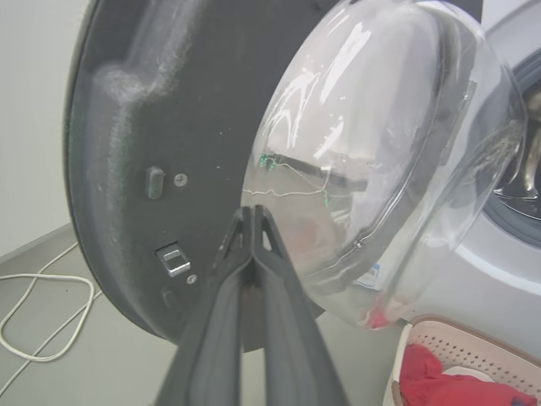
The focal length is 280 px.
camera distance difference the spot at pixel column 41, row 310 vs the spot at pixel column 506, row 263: 0.16 metres
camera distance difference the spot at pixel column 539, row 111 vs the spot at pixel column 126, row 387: 0.12 metres
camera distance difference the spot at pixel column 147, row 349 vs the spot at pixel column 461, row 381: 0.13 metres
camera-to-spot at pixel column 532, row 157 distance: 0.69 metres
